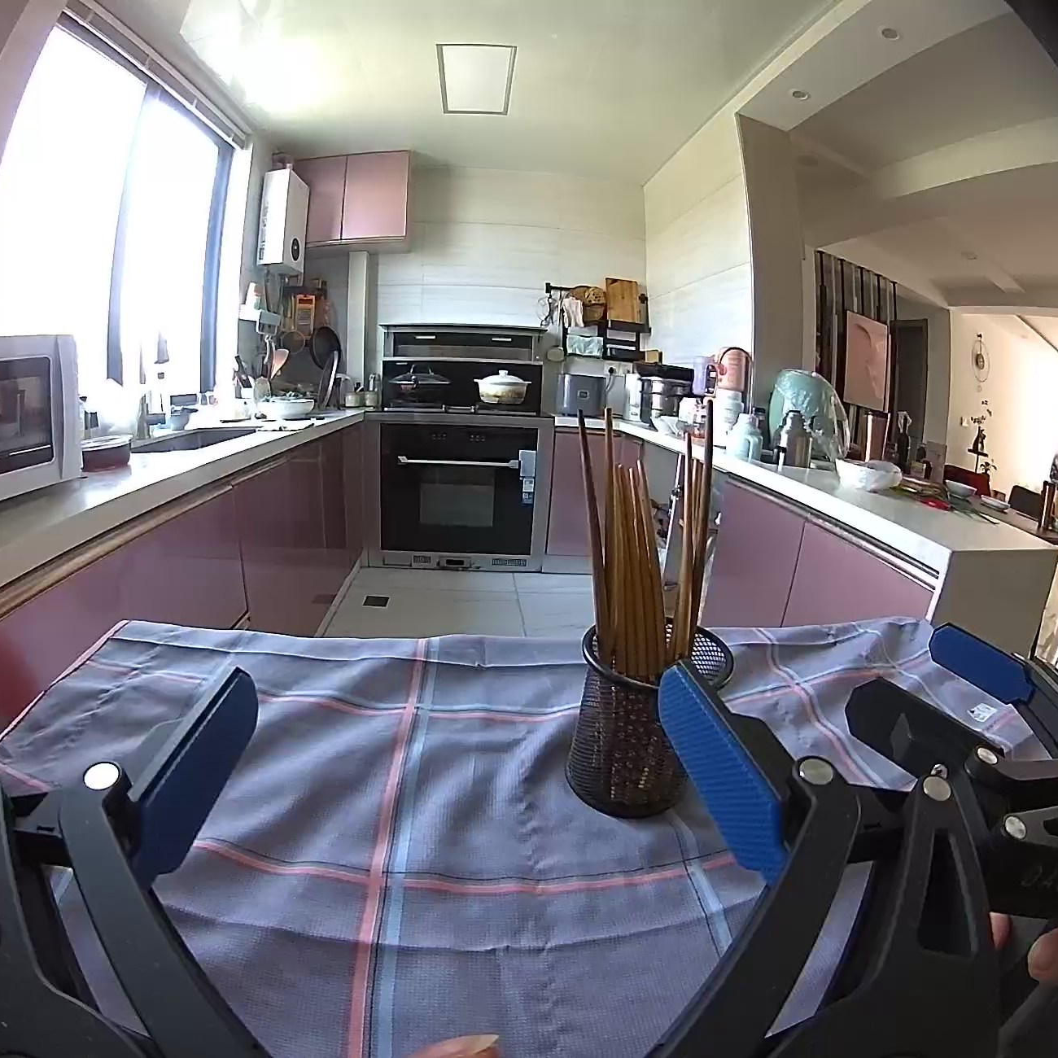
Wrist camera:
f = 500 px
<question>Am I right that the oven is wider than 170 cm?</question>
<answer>No.</answer>
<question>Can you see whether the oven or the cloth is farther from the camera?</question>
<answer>The oven.</answer>
